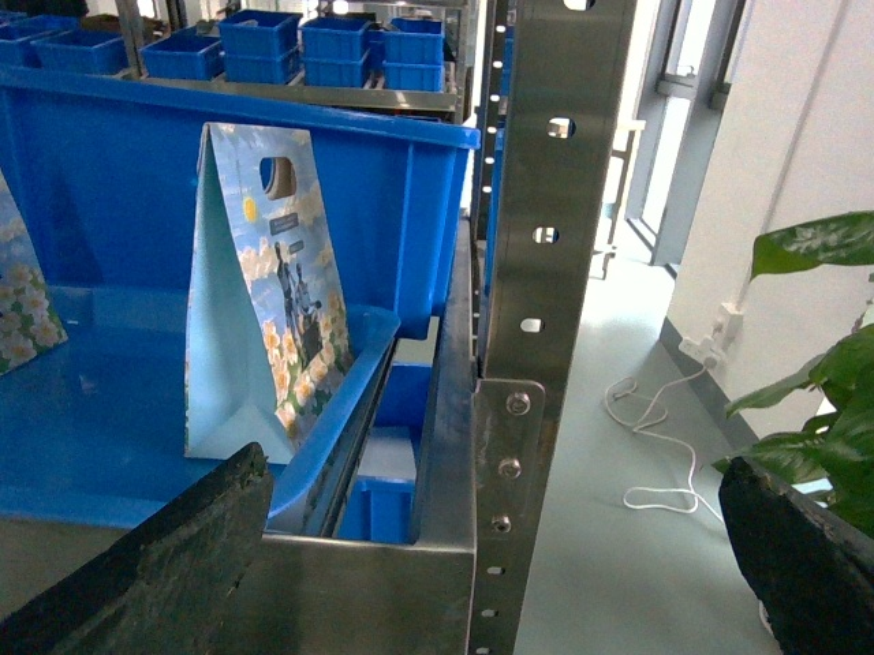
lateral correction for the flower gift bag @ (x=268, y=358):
Left.
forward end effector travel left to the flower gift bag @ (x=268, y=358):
135mm.
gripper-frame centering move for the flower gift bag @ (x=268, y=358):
Left: 94mm, down: 62mm.
